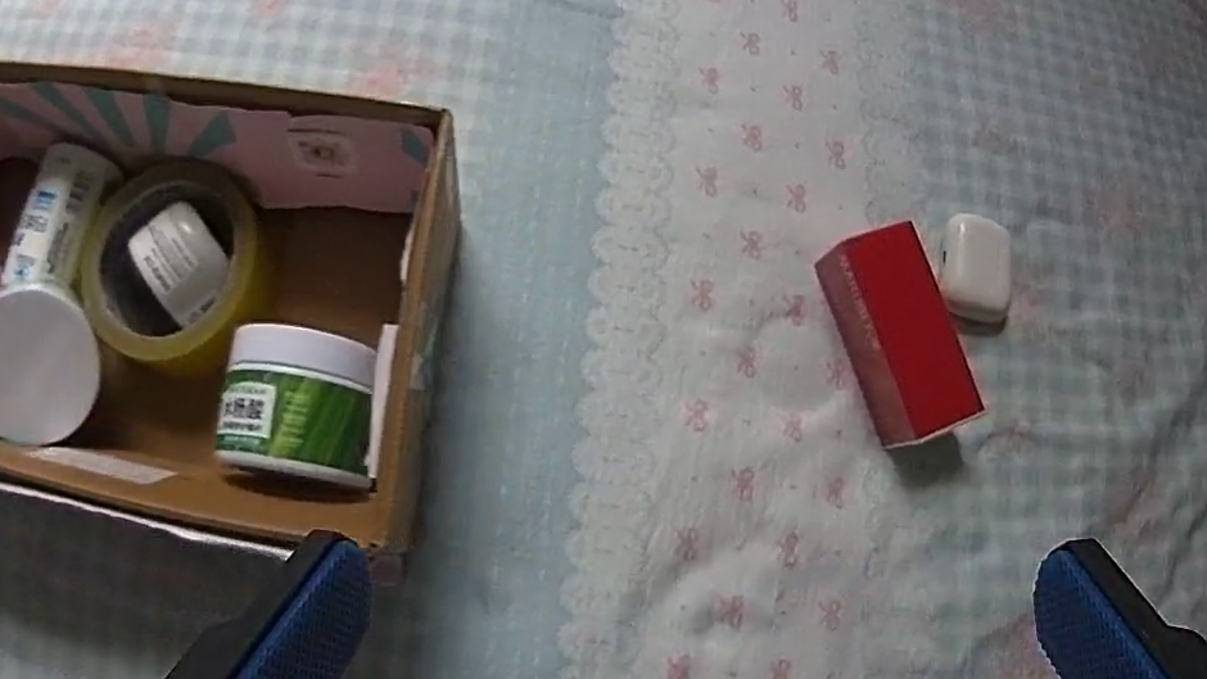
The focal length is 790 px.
Tell me if the glossy red box would slide into a 0.033 m opening without touching the sides.
nope
Is the white lid at (32, 351) nearer to the camera than the glossy red box, or the other way round?
white lid
How long is the glossy red box physically in m? Digits only.
0.10
